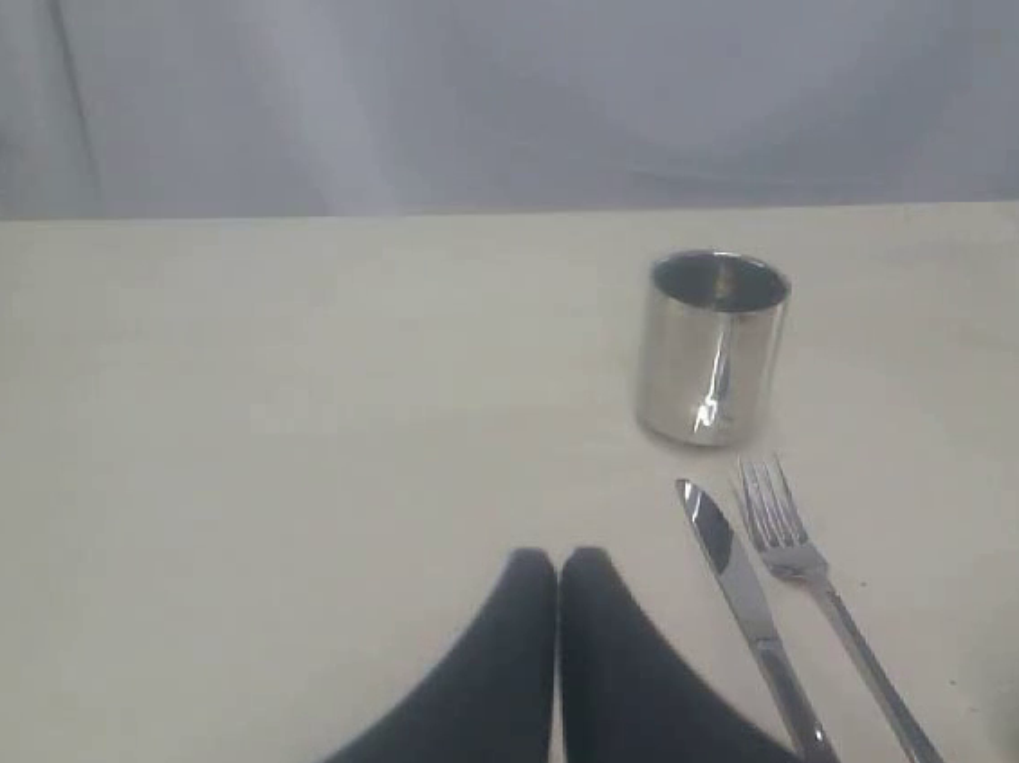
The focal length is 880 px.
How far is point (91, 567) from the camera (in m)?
0.369
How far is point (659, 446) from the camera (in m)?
0.446
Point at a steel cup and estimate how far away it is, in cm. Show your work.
Location: (713, 349)
Edge pixels: (697, 448), (724, 253)
Span in the image = sqrt((724 - 697)^2 + (448 - 253)^2) = 197 px
Actual span: about 10.0 cm
Distance = focal length * actual span / span in the image = 880 * 10.0 / 197 = 44.7 cm
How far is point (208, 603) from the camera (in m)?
0.354
